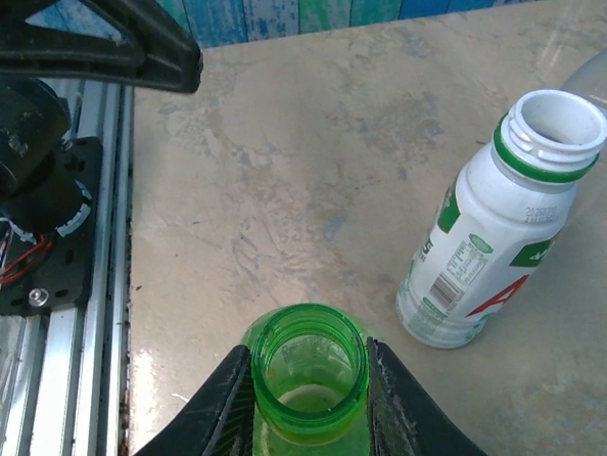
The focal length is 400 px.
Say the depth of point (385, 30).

55.2 centimeters

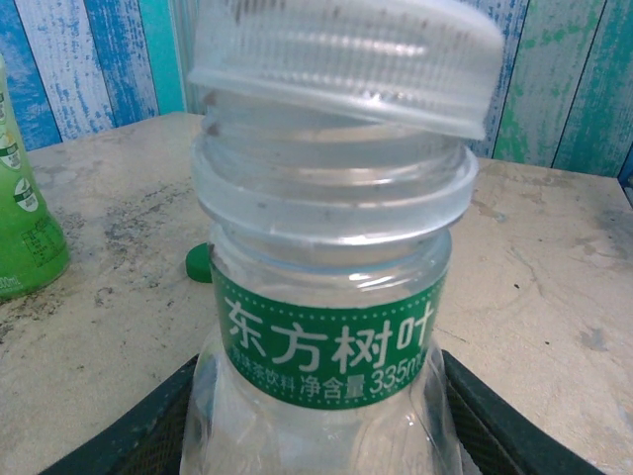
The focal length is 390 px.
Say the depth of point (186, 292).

26.3 centimeters

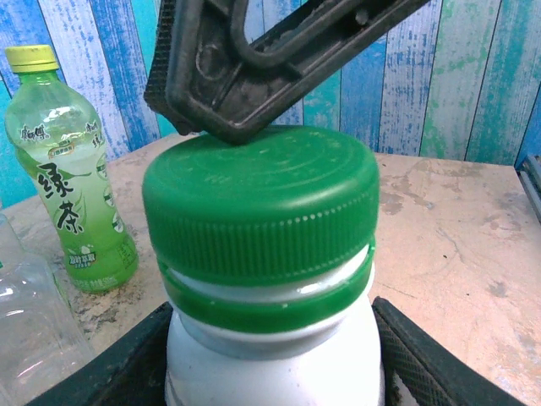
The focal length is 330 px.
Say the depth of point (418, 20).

55.1 centimeters

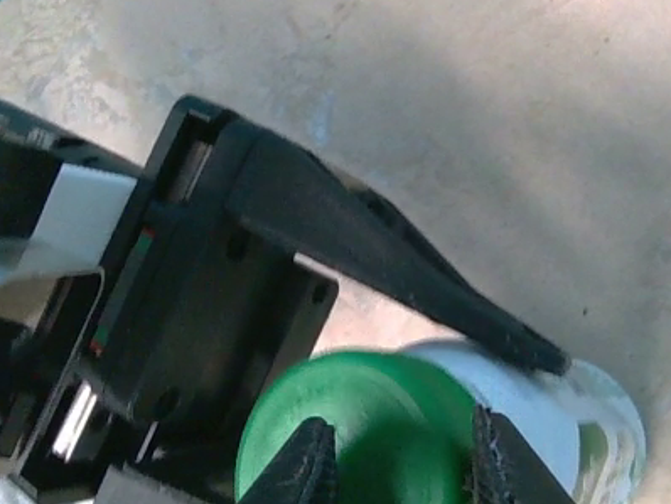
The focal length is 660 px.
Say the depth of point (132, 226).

15.3 centimeters

